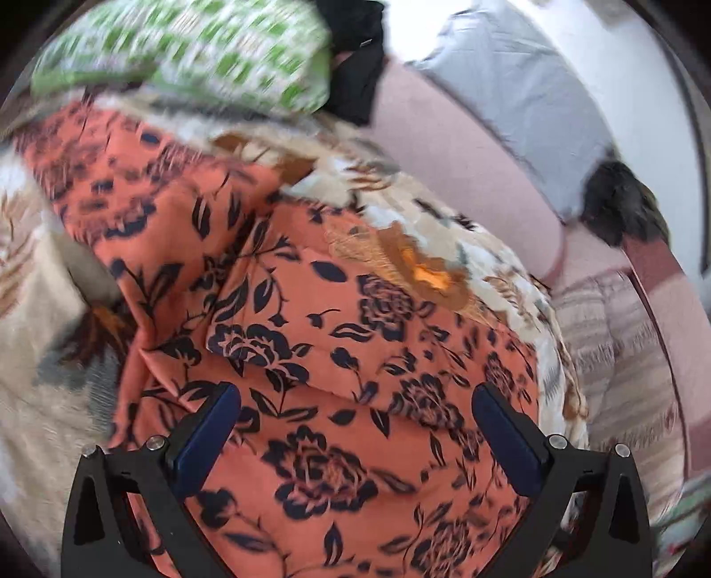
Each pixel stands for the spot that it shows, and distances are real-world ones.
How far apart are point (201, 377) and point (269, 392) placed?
1.76 inches

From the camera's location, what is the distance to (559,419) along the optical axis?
0.419 metres

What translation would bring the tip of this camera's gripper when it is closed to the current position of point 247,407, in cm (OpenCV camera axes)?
(-6.4, 2.6, 1.6)

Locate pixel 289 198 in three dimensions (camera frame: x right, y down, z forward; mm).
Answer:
(-66, -109, 258)

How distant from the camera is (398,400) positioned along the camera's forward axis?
0.207 m

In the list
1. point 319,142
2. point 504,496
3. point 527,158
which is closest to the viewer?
point 504,496

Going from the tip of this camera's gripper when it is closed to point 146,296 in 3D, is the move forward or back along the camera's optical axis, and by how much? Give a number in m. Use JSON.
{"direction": "back", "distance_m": 0.022}

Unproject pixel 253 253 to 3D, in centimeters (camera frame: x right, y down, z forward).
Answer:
(-7.6, -4.0, 19.6)

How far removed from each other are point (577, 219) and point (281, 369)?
103.3 cm

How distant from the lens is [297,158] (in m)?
0.315

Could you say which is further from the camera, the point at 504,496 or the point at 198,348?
the point at 504,496

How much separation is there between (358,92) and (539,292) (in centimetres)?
64.9

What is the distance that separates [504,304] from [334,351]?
402 mm

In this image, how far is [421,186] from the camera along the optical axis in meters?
0.473

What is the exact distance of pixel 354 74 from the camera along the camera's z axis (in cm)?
34.1

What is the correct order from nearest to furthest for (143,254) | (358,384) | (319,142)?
(143,254) → (358,384) → (319,142)

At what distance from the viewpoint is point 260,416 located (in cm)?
14.8

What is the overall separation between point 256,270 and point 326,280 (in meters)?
0.062

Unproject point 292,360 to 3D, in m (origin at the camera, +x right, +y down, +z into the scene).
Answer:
(-0.041, 0.036, 0.177)

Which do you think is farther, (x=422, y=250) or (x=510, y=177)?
(x=510, y=177)

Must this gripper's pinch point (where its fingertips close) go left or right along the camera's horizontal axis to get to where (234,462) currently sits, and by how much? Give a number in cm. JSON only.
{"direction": "left", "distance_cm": 6.7}

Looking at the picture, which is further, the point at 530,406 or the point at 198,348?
the point at 530,406

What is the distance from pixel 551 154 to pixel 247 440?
0.822 metres

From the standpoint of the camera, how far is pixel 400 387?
21.7 cm

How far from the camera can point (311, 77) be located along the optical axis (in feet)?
0.888

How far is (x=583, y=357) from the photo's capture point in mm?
525

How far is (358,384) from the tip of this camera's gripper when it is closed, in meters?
0.070
